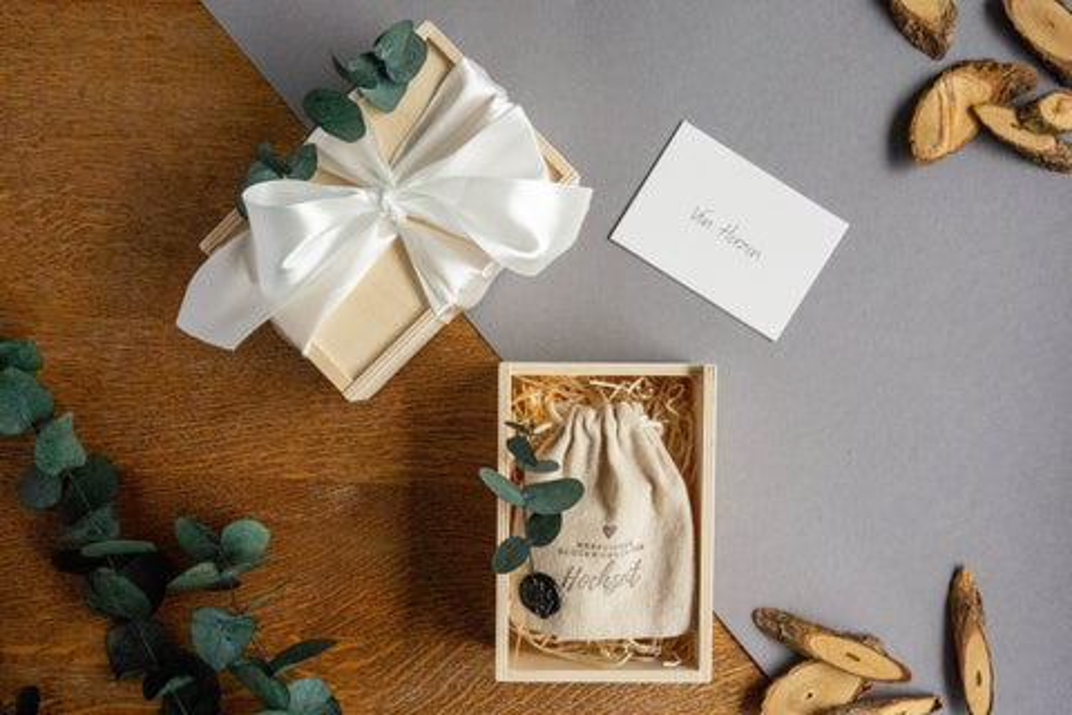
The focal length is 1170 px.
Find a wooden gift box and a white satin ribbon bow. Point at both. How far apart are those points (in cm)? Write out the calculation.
Wooden gift box: pixel (389, 282), depth ~ 54.5 cm
White satin ribbon bow: pixel (365, 217), depth ~ 53.1 cm
Difference in the image plane ~ 3.0 cm
Depth difference = 54.5 - 53.1 = 1.4 cm
Distance = sqrt(difference in the image plane**2 + depth difference**2) = sqrt(3.0**2 + 1.4**2) = 3.3 cm
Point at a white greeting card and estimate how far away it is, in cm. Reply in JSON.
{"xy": [729, 231], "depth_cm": 59.8}
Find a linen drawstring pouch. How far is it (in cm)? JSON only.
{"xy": [617, 532], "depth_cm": 55.1}
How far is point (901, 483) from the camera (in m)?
0.61
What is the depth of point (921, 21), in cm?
58.9
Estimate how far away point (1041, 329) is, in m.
0.60
